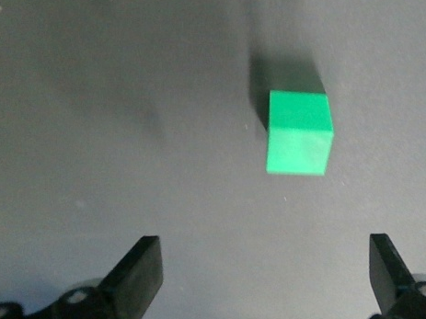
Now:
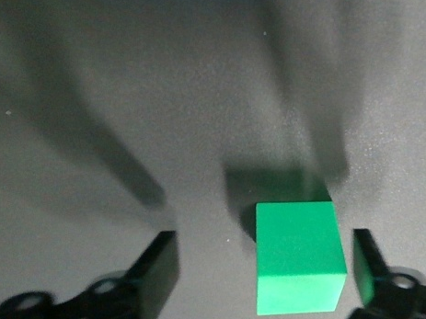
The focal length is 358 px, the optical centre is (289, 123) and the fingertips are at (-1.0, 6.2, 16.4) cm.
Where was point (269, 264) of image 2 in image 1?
[277, 122]
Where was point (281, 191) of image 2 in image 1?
[288, 81]
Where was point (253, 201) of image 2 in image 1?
[267, 88]
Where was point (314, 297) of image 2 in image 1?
[310, 155]
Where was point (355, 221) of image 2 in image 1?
[342, 114]
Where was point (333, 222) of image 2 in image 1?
[326, 106]
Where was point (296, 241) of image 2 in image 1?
[299, 112]
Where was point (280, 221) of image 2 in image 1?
[287, 101]
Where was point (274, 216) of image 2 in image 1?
[283, 98]
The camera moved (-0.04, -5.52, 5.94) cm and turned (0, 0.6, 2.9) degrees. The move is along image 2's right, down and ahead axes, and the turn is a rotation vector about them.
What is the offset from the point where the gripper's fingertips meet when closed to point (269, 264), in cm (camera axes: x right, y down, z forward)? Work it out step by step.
Match in image 1: (277, 122)
Lens distortion: small
Corrected for the turn = (277, 122) rotated by (0, -0.6, -2.9) degrees = (273, 123)
Shift in y = 123 - 264 = -141 px
Pixels from centre = 123 - 123 = 0 px
Depth = (focal length * move down - pixels from centre * move ahead) / shift = (358 * (-5.52) - 0 * 5.94) / (-141) = (-1976.16 - 0) / (-141) = -1976.16 / (-141) = 14.0 cm
Right of the camera = (x - centre x) * depth / focal length = (269 - 289) * 14.0 / 358 = -0.8 cm
Down from the camera = (y - centre y) * depth / focal length = (264 - 123) * 14.0 / 358 = 5.5 cm
Offset = (right, down, depth) - fingertips = (-0.8, 5.5, 14.0) - (-1.0, 6.2, 16.4) = (0.2, -0.7, -2.4) cm
Is that point where the fingertips would close? yes
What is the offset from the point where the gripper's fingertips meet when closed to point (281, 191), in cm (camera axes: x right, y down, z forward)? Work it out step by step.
Match in image 1: (288, 81)
Lens distortion: small
Corrected for the turn = (288, 81) rotated by (0, -0.6, -2.9) degrees = (282, 81)
Shift in y = 81 - 191 = -110 px
Pixels from centre = 81 - 123 = -42 px
Depth = (focal length * move down - pixels from centre * move ahead) / shift = (358 * (-5.52) - (-42) * 5.94) / (-110) = (-1976.16 - (-249.48)) / (-110) = -1726.68 / (-110) = 15.7 cm
Right of the camera = (x - centre x) * depth / focal length = (281 - 289) * 15.7 / 358 = -0.4 cm
Down from the camera = (y - centre y) * depth / focal length = (191 - 123) * 15.7 / 358 = 3.0 cm
Offset = (right, down, depth) - fingertips = (-0.4, 3.0, 15.7) - (-1.0, 6.2, 16.4) = (0.6, -3.2, -0.7) cm
Is that point where the fingertips would close? no
